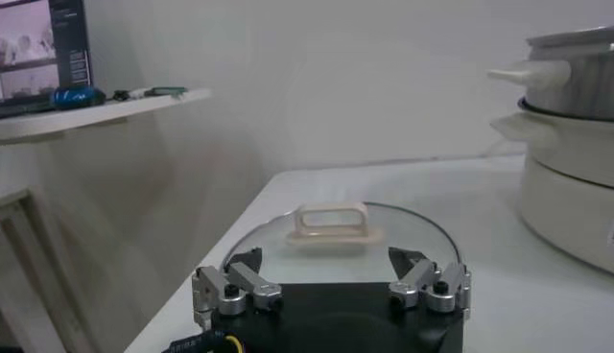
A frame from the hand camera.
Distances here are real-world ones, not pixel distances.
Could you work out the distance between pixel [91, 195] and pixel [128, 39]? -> About 44.1 centimeters, straight-line.
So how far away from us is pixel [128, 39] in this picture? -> Roughly 70.5 centimeters from the viewpoint.
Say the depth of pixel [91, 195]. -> About 86.9 centimeters from the camera.
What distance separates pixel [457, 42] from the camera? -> Approximately 59.0 centimeters.
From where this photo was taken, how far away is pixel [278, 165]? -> Depth: 74.2 centimeters.
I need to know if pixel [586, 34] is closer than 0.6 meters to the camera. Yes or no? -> Yes
